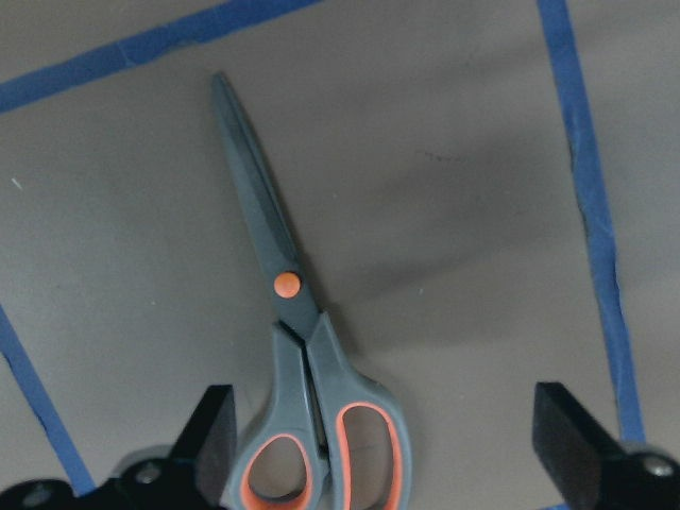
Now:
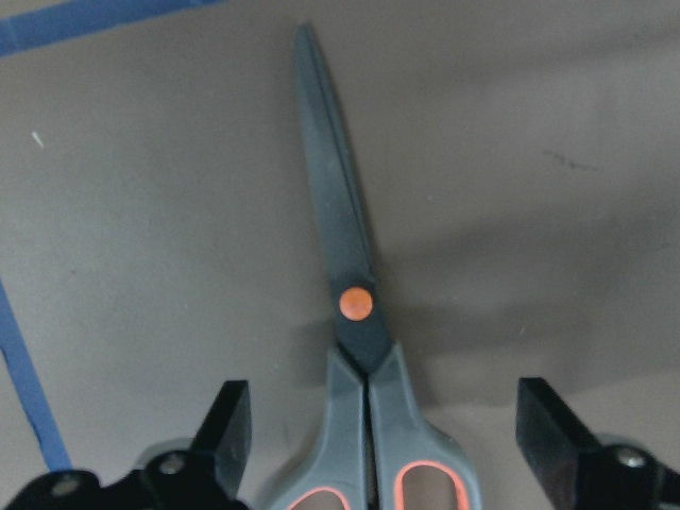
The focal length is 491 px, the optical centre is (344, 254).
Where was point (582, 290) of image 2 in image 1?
[461, 254]
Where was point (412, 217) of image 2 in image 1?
[322, 212]
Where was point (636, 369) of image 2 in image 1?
[512, 310]
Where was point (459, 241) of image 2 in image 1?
[361, 227]
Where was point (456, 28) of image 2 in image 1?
[335, 63]
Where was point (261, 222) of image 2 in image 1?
[205, 229]
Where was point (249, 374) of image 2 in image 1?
[211, 352]
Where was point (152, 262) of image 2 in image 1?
[121, 271]
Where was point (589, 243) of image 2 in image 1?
[460, 217]
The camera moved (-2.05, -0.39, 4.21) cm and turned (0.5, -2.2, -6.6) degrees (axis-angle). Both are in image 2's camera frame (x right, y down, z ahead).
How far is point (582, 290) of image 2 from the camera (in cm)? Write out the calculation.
In image 1: (461, 254)
Lens distortion: small
With the camera's turn undone = (461, 254) rotated by (-0.5, 2.2, 6.6) degrees = (480, 273)
Shift in x = 480 - 582 = -102 px
Pixels from centre = 480 - 344 = 136 px
Depth = (focal length × move right - pixels from centre × move ahead) / shift = (491 × (-2.05) - 136 × 4.21) / (-102) = (-1006.55 - 572.56) / (-102) = -1579.11 / (-102) = 15.5 cm
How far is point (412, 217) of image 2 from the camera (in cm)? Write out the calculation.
In image 1: (322, 212)
Lens distortion: small
With the camera's turn undone = (322, 212) rotated by (-0.5, 2.2, 6.6) degrees = (346, 215)
Shift in x = 346 - 412 = -66 px
Pixels from centre = 346 - 344 = 2 px
Depth = (focal length × move right - pixels from centre × move ahead) / shift = (491 × (-2.05) - 2 × 4.21) / (-66) = (-1006.55 - 8.42) / (-66) = -1014.97 / (-66) = 15.4 cm
